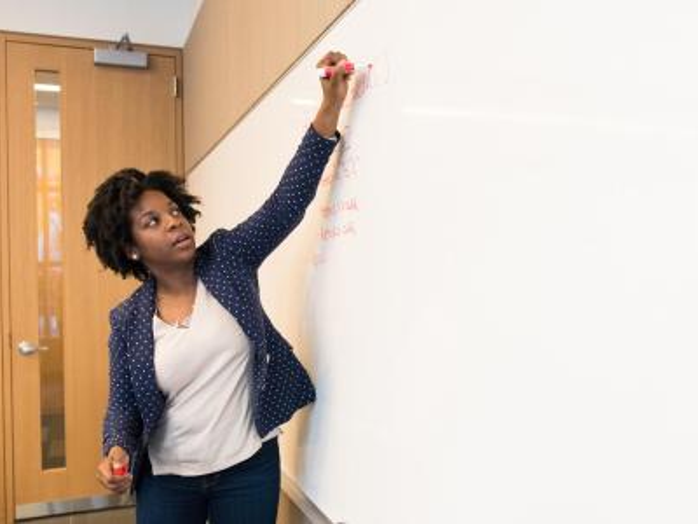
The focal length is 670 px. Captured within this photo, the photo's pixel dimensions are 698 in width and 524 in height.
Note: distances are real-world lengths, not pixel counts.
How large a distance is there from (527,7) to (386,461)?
0.69 meters

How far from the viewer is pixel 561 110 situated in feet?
2.20

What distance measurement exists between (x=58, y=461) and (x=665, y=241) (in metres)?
3.41

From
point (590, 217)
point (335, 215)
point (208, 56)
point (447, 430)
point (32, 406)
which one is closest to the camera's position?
point (590, 217)

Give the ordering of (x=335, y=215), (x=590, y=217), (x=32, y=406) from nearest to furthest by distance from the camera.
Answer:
(x=590, y=217)
(x=335, y=215)
(x=32, y=406)

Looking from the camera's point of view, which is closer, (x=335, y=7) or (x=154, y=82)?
(x=335, y=7)

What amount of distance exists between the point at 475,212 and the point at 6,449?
10.3 ft

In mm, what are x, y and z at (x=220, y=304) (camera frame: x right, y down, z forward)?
(-262, 88, 1401)

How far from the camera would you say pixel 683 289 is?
0.54 metres

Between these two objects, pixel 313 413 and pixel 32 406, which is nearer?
pixel 313 413

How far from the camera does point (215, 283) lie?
138 centimetres

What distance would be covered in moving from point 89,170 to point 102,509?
1.67 metres

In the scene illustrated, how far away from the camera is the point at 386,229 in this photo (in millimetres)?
1065

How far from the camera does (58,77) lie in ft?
11.0

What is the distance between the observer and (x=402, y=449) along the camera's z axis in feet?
3.29

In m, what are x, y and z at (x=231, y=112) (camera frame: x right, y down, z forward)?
(-0.40, -0.50, 2.30)

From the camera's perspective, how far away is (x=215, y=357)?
1.40 metres

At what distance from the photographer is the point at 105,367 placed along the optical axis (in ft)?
11.2

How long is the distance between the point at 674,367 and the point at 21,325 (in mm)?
3284

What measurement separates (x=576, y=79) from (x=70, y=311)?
10.4 ft

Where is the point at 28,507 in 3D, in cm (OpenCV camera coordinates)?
(-152, 117, 330)

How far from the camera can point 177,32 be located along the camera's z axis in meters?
3.46

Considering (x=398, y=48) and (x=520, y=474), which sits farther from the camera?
(x=398, y=48)
